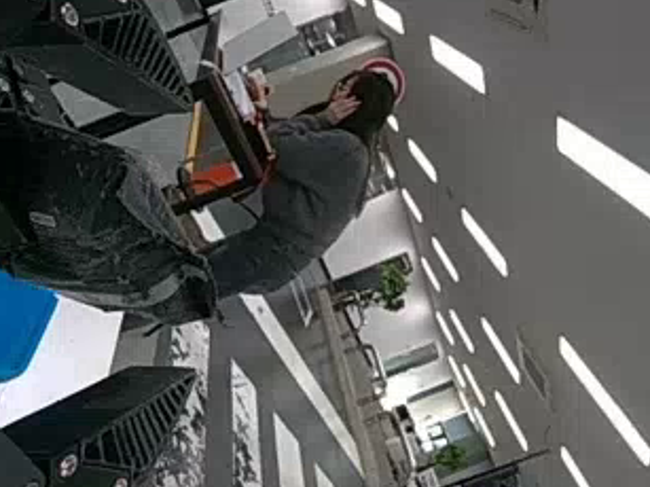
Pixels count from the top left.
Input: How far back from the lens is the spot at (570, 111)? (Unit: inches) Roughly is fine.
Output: 114 in.
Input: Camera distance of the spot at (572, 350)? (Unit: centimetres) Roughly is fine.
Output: 428 cm.
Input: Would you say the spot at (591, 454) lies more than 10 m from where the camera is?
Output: No.
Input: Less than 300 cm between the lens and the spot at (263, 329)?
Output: No.
